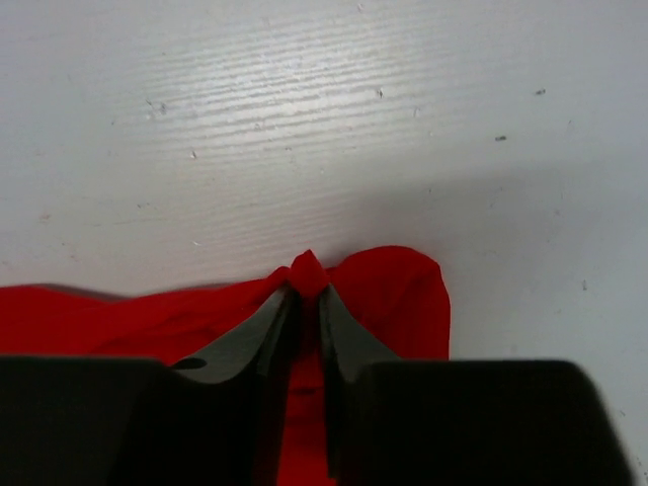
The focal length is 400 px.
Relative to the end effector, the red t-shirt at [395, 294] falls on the right.
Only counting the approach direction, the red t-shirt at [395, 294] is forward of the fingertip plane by 1 centimetre.
